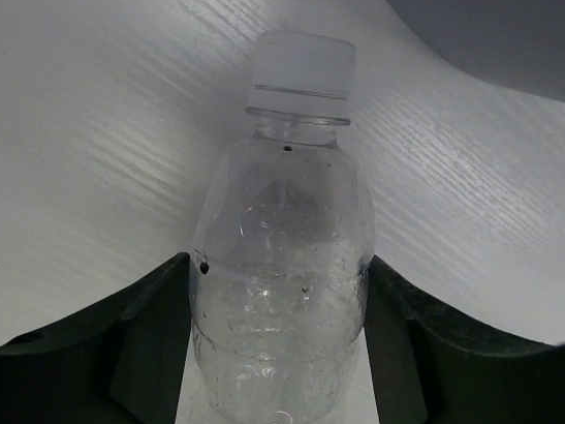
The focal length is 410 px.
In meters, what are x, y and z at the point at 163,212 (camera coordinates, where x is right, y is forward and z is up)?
(-0.048, 0.166, 0.000)

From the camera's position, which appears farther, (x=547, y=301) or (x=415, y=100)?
(x=547, y=301)

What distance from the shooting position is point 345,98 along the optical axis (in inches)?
5.81

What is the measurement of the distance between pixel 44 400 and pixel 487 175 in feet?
0.55

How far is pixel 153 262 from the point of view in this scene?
17.3 cm

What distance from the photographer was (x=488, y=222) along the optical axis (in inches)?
6.80

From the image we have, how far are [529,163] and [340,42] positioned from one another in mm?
94

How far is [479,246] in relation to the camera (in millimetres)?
176

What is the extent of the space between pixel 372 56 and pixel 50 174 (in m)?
0.13

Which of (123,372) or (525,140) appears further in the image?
(525,140)

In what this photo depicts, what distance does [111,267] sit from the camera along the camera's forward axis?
0.567 feet

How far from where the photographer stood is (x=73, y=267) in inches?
6.78

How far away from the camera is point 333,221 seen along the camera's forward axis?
12.5 centimetres

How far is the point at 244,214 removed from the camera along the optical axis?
124 mm

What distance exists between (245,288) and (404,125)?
0.09 metres

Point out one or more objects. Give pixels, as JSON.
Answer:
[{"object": "plain clear bottle", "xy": [283, 264]}]

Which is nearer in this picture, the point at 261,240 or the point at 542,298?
the point at 261,240

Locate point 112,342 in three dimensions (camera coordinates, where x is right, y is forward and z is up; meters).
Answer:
(-0.034, 0.081, -0.026)
